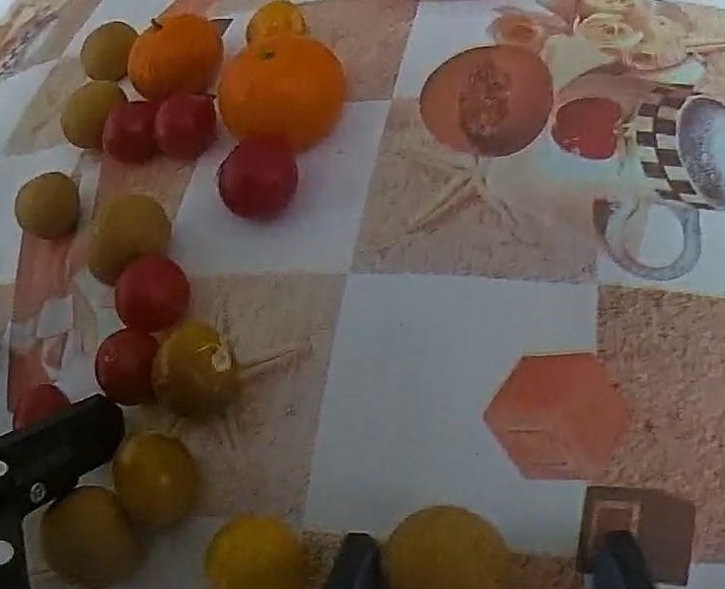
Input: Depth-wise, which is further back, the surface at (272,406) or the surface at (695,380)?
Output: surface at (272,406)
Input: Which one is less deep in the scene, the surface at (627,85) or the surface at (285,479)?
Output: surface at (285,479)
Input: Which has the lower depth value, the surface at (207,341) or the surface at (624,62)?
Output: surface at (207,341)
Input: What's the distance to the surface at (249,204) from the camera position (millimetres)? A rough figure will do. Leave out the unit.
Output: 168
